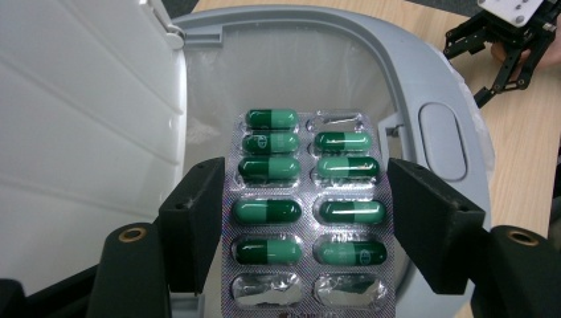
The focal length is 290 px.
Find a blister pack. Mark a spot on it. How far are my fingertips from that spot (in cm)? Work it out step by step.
Where the fingertips would meet: at (305, 178), depth ≈ 11.4 cm
Blister pack: at (308, 220), depth ≈ 8.5 cm
Ahead = object depth − fingertip depth = 8.5 − 11.4 = -2.9 cm
Right of the fingertips ≈ -0.1 cm
Down from the fingertips ≈ 1.1 cm
Straight-line distance = √(ahead² + right² + down²) = √((-2.9)² + (-0.1)² + 1.1²) = 3.1 cm
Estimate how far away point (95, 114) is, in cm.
11.5
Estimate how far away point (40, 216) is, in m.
0.089
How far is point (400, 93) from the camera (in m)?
0.150
